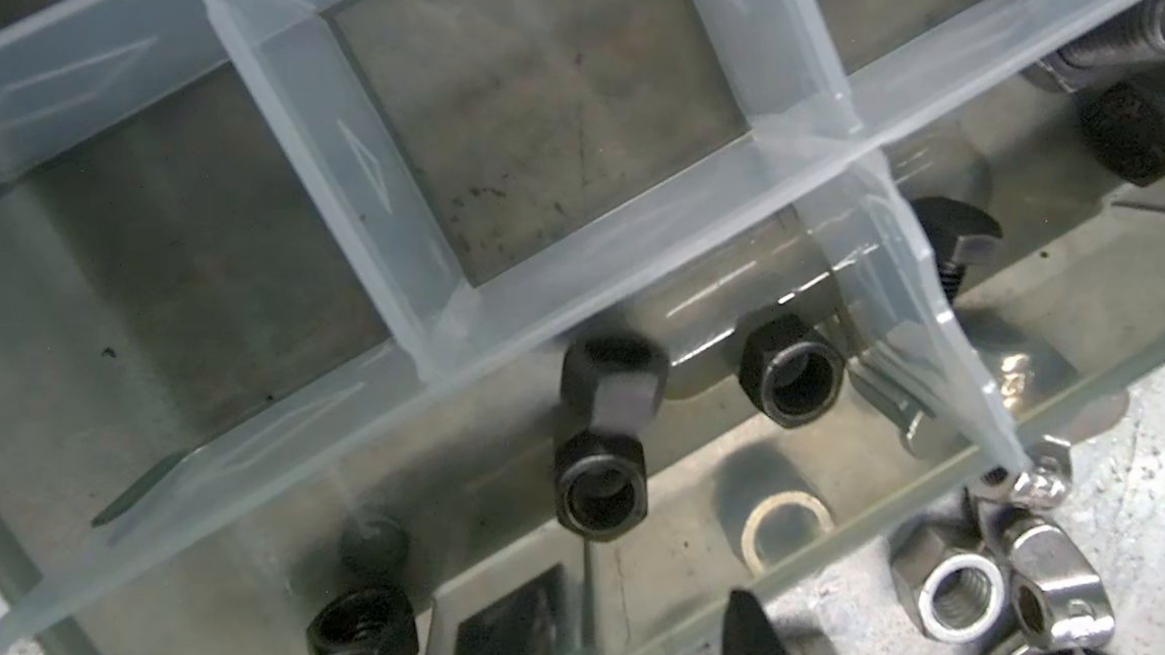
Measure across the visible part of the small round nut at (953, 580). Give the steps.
Actual size ≈ 2.5 cm
Endpoints: (908, 613), (990, 555)
Apparent size = √((990 - 908)² + (613 - 555)²) = 100 px
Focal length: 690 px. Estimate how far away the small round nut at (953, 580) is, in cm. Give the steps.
Distance from the camera = focal length × actual size / apparent size = 690 × 2.5 / 100 = 17.2 cm
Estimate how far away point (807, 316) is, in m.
0.166
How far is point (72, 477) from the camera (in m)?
0.123
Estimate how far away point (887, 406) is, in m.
0.150
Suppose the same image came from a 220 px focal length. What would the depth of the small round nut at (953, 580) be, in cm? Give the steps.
Distance from the camera = focal length × actual size / apparent size = 220 × 2.5 / 100 = 5.5 cm
